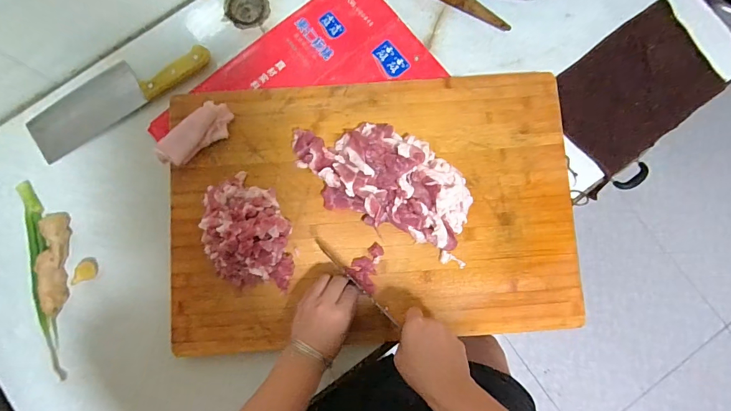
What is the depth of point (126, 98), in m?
0.560
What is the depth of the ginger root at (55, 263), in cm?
53.9
